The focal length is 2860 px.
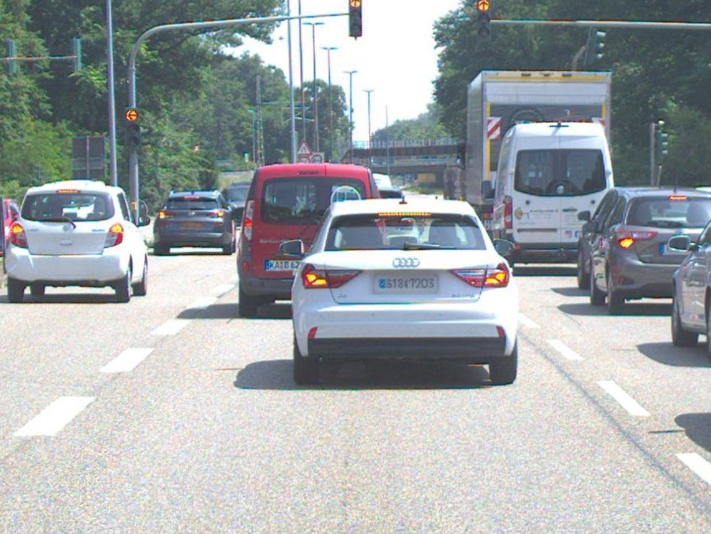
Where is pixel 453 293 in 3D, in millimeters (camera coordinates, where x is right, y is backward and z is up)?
(719, -21106, -191)

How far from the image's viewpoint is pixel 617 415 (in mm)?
18992

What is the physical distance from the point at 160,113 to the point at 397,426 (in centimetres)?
5853

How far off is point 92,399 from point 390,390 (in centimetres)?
240

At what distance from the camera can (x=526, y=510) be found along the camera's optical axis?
44.9 feet

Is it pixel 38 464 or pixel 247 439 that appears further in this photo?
pixel 247 439

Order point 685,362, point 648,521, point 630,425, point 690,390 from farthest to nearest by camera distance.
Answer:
1. point 685,362
2. point 690,390
3. point 630,425
4. point 648,521

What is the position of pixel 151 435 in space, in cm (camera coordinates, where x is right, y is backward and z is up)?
(-125, -1745, -102)

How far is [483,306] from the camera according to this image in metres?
21.1

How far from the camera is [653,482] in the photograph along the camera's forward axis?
14957 mm

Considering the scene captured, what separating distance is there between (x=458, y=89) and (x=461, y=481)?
42.7 m

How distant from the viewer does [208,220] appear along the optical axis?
64.3m

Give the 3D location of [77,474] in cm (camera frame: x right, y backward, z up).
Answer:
(-148, -1522, -110)

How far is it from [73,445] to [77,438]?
27.4 inches

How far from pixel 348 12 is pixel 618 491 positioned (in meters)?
62.1

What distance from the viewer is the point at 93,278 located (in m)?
36.5

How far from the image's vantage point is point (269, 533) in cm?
1268

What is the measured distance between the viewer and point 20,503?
13899 millimetres

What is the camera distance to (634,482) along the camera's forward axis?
1492 cm

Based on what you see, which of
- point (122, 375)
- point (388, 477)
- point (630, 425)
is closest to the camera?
point (388, 477)

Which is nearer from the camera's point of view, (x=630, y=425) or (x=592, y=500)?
(x=592, y=500)

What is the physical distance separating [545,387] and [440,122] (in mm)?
36061

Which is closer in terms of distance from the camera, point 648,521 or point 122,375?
point 648,521
